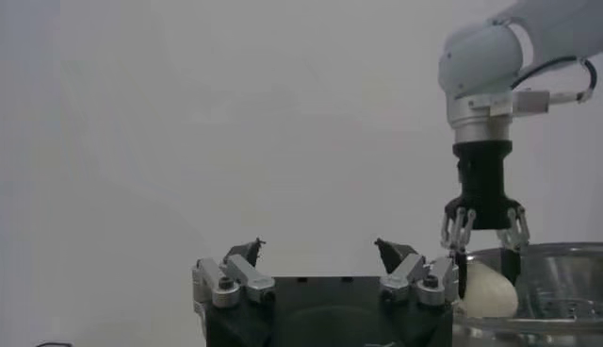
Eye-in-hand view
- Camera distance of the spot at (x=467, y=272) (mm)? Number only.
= 381
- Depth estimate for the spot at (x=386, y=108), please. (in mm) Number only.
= 671
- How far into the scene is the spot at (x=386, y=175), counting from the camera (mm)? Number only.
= 661
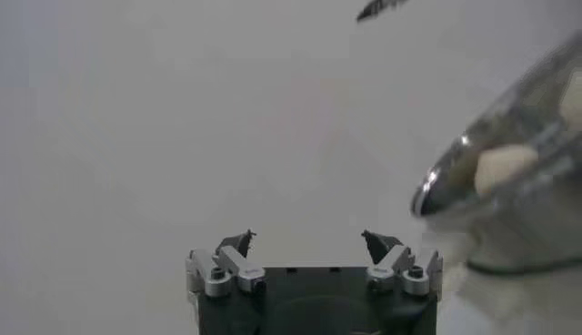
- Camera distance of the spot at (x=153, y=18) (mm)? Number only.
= 593
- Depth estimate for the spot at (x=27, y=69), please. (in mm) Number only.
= 544
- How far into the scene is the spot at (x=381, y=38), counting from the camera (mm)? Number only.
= 664
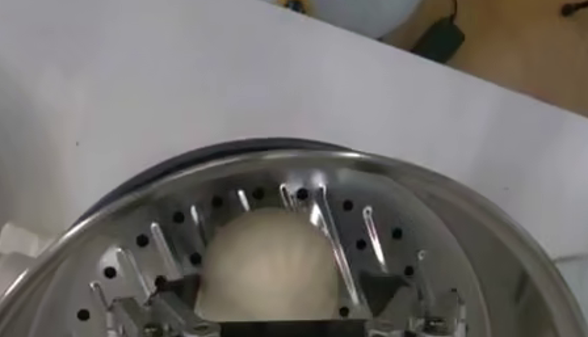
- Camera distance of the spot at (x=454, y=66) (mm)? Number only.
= 1167
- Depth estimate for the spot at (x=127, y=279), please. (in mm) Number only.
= 227
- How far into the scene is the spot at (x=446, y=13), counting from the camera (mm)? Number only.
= 1151
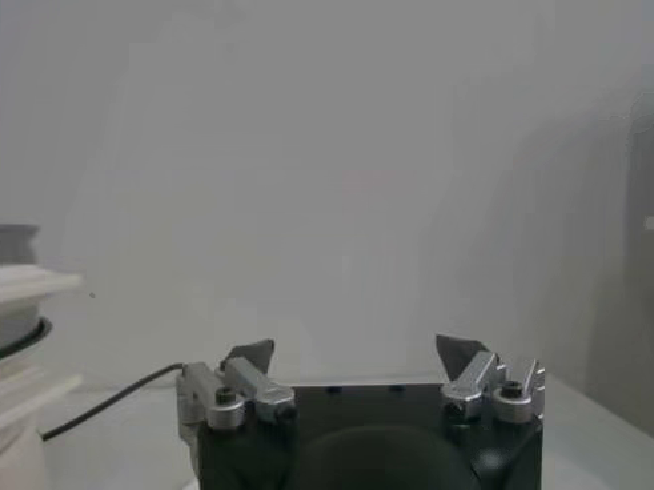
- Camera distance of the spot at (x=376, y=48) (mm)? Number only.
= 600
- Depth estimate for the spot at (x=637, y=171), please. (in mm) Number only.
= 645
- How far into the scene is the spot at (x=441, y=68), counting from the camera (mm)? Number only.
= 612
